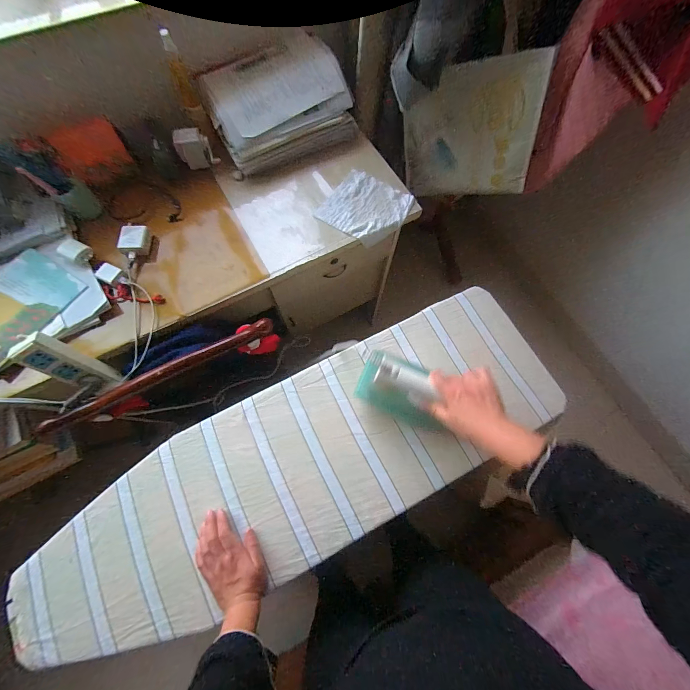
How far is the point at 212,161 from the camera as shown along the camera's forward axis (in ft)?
2.258

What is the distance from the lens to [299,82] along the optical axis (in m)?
0.650

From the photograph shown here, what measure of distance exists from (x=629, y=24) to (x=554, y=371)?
101.8 cm

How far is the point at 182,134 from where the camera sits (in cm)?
64.8

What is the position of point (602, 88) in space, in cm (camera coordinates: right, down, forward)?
(54.7, -54.4, 63.2)

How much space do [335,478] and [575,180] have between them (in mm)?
981

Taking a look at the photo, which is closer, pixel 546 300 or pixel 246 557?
pixel 246 557

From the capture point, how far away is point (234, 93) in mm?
633

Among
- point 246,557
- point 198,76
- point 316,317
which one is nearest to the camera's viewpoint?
point 246,557

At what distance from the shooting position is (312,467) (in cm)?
54.0

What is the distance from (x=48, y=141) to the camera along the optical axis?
567 millimetres

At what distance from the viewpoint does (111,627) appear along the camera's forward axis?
48.0cm

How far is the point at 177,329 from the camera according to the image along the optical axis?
625 millimetres

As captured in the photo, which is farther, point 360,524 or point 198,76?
point 198,76

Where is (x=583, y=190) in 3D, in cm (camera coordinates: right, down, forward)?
(64.3, -41.8, 80.3)

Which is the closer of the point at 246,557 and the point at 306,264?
the point at 246,557

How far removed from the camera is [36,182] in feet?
1.894

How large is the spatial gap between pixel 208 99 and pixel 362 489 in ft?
2.762

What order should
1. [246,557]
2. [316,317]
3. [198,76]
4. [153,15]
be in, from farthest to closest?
1. [316,317]
2. [198,76]
3. [153,15]
4. [246,557]

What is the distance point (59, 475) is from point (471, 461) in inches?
39.57

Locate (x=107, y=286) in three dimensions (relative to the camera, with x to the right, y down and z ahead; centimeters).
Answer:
(-48.4, -11.9, 60.7)

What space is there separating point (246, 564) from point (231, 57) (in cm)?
96.5

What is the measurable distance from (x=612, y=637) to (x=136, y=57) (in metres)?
1.393
